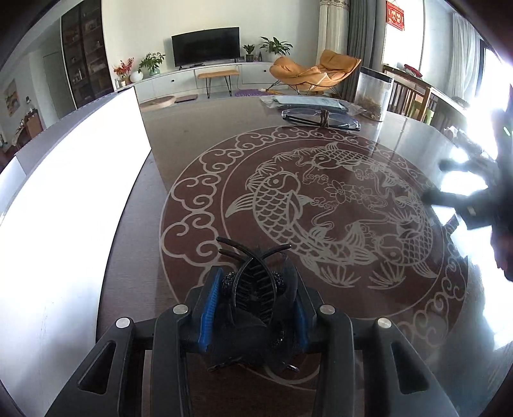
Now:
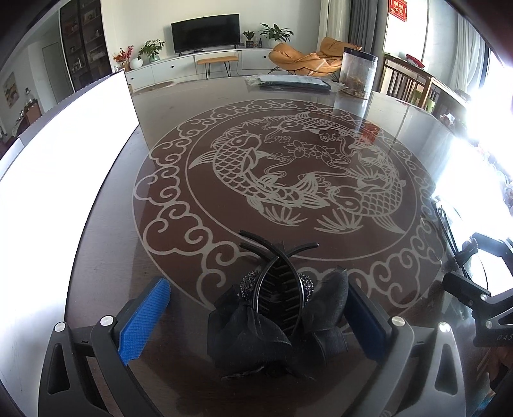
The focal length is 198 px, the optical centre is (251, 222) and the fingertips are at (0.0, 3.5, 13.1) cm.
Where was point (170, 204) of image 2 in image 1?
[212, 265]
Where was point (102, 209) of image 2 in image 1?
[123, 263]
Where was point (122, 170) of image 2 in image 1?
[141, 213]
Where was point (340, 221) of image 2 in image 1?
[388, 275]
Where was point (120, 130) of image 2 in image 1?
[134, 158]
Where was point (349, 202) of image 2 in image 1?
[393, 253]
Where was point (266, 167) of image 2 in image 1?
[313, 217]
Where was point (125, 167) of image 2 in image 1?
[143, 208]
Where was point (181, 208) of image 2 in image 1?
[228, 273]
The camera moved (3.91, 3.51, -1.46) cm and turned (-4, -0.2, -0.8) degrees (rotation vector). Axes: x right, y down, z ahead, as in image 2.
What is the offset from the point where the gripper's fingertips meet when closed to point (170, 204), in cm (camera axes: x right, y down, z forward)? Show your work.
Same point in image 1: (212, 265)
Lens distortion: small
Corrected for the turn = (212, 265) rotated by (4, 0.2, 0.8) degrees = (213, 250)
Shift in y = 250 - 204 = 46 px
Pixels from centre = 250 - 222 = 28 px
Depth = (focal length * move down - pixels from centre * move ahead) / shift = (198 * 3.51 - 28 * (-1.46)) / 46 = (694.98 - (-40.88)) / 46 = 735.86 / 46 = 16.0 cm
Right of the camera: about -7.0 cm
Down from the camera: about -1.6 cm
Offset = (right, down, depth) - fingertips = (-7.0, -1.6, 16.0) - (0.0, 3.5, 13.1) = (-7.0, -5.1, 2.9) cm
Between the fingers? no
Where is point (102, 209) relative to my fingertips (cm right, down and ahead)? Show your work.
Same point in image 1: (123, 263)
Lens distortion: too large to triangulate
Estimated depth: about 15.1 cm
Right of the camera: about -14.4 cm
Down from the camera: about -1.3 cm
Offset = (right, down, depth) - fingertips = (-14.4, -1.3, 15.1) - (0.0, 3.5, 13.1) = (-14.4, -4.8, 2.0) cm
Between the fingers? no
